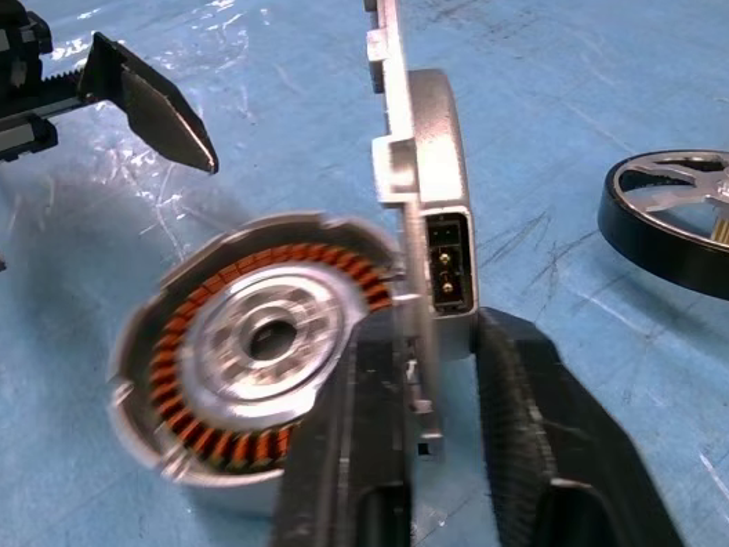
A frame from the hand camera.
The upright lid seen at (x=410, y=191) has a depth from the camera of 88mm.
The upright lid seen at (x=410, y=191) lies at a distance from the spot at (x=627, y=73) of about 241mm.
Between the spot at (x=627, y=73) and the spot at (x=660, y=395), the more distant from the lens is the spot at (x=627, y=73).
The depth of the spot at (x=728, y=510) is 137mm.
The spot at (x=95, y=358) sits 212mm from the camera.
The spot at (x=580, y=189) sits 224mm from the camera.
